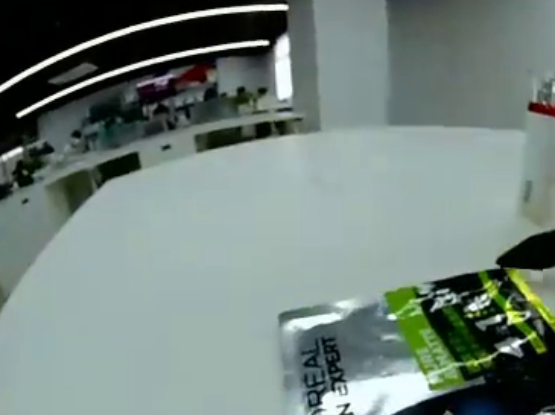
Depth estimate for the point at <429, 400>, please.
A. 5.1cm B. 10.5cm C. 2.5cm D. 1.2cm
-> B. 10.5cm
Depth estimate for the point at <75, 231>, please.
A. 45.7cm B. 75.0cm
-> A. 45.7cm
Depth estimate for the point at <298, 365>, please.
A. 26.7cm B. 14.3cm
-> B. 14.3cm
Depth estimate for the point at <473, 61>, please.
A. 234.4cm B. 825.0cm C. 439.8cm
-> A. 234.4cm
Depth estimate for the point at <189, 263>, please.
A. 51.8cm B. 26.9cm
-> B. 26.9cm
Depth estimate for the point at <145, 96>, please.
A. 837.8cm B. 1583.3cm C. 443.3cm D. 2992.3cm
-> C. 443.3cm
